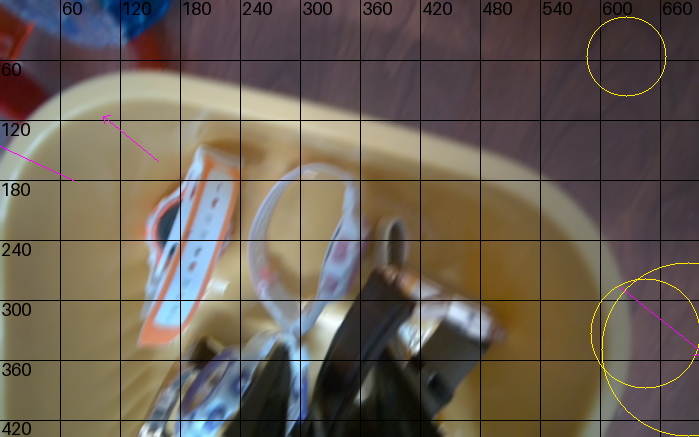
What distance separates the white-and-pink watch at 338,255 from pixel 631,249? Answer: approximately 5.6 inches
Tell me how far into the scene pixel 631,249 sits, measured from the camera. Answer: approximately 5.0 inches
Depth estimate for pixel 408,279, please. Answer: approximately 3.2 inches
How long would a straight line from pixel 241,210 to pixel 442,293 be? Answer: approximately 3.6 inches
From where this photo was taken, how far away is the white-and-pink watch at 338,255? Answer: approximately 3.8 inches
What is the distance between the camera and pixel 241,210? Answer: approximately 4.7 inches
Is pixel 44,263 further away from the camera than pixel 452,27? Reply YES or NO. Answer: NO
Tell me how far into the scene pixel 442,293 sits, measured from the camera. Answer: approximately 3.1 inches
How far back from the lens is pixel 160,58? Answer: approximately 4.2 inches
